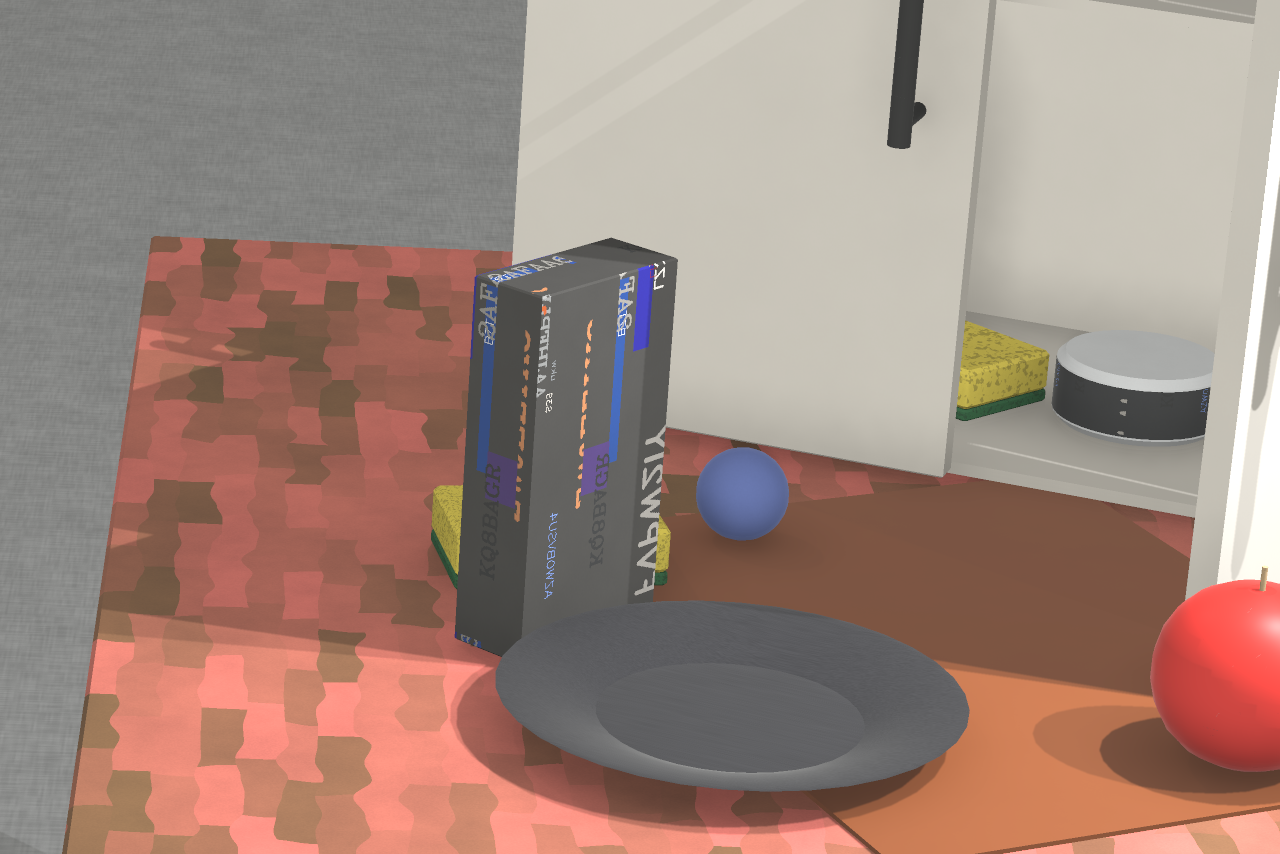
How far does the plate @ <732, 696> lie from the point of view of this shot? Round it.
172 cm
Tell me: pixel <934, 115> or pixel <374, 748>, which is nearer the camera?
pixel <374, 748>
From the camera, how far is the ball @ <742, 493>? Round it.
188 cm
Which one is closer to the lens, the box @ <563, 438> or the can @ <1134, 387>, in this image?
the box
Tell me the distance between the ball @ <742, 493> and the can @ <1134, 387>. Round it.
25 cm
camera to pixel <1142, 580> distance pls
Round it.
189 cm
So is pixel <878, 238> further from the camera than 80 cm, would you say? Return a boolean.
true
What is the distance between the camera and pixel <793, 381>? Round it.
200 cm
